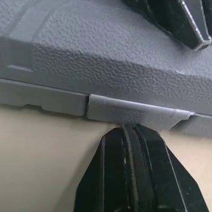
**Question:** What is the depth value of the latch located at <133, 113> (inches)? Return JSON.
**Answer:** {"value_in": 3.4}

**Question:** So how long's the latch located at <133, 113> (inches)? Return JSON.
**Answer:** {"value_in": 1.4}

